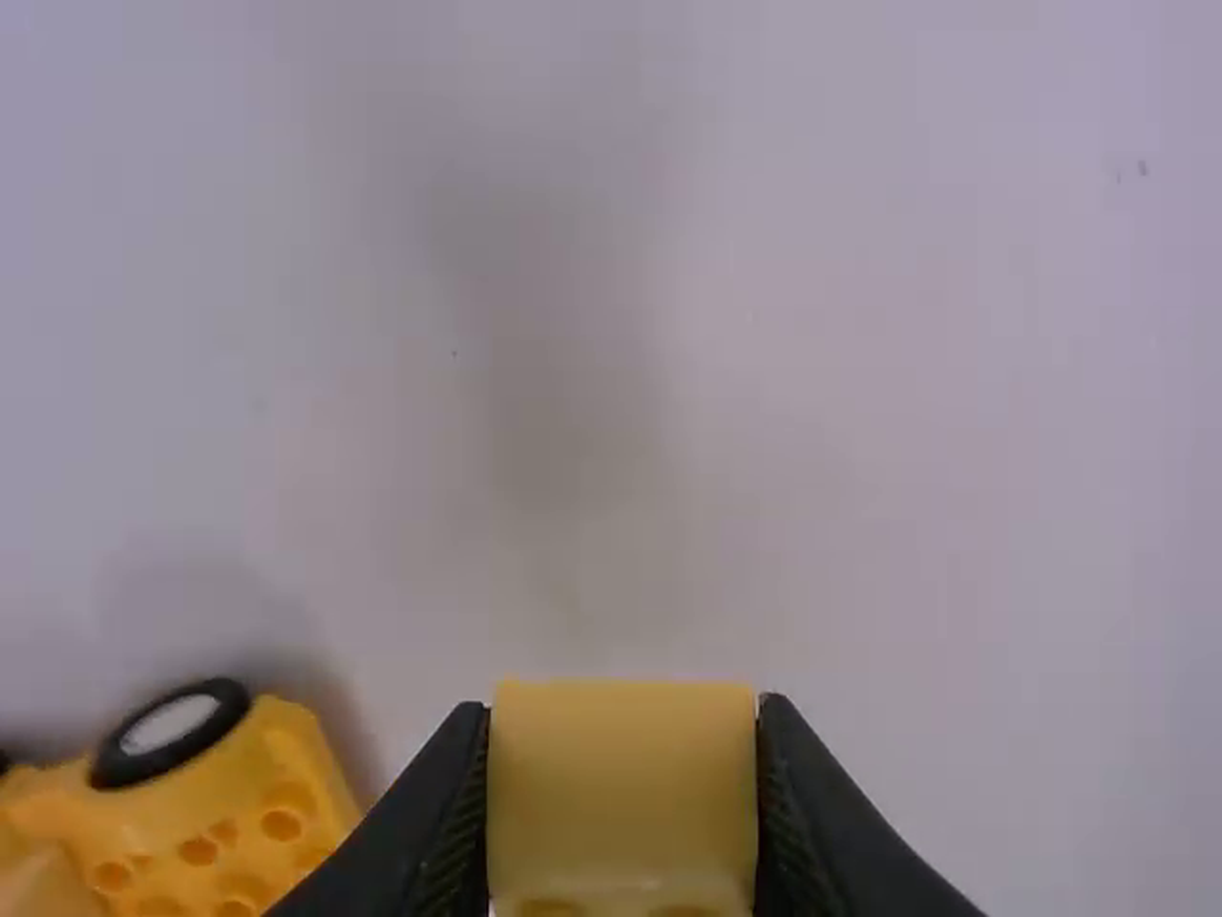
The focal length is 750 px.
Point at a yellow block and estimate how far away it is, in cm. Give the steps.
Position in the image: (621, 784)
Opposite edges: (489, 798), (755, 798)
Size in pixels = 755 - 489 = 266 px
Real size: about 3.0 cm
Distance from the camera = focal length * real size / size in pixels = 750 * 3.0 / 266 = 8.5 cm
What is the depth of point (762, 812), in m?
0.08
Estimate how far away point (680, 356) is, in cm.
14.6
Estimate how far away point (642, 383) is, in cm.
14.6
